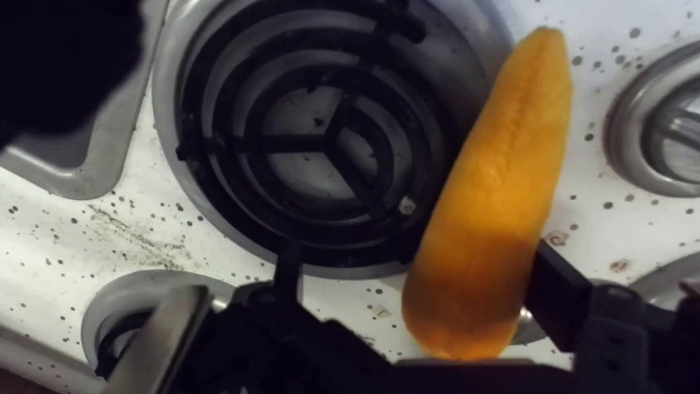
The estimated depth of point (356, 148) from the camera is 17.3 centimetres.
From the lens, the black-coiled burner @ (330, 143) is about 17.2 centimetres away.
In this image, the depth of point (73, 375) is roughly 29.5 centimetres.
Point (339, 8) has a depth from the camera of 14.4 centimetres.
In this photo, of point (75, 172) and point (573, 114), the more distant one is point (75, 172).
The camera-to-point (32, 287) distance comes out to 25.5 centimetres.
